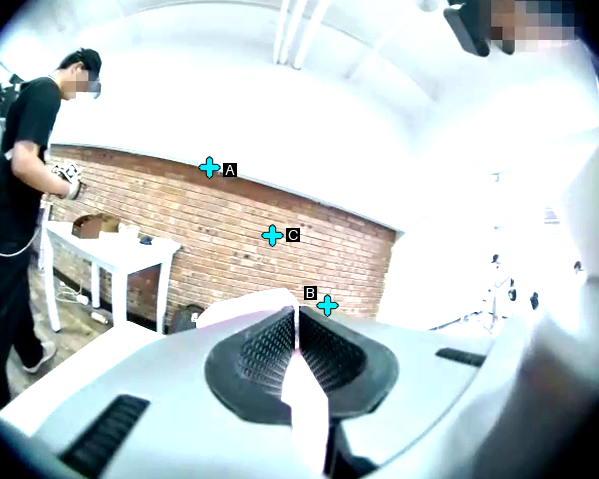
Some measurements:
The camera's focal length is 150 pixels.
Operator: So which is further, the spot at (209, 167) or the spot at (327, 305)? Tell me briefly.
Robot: Looks like the spot at (327, 305).
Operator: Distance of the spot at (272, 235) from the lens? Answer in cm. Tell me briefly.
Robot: 123 centimetres from the camera.
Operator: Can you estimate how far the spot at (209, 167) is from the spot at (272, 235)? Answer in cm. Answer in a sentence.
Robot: It comes to 71 centimetres.
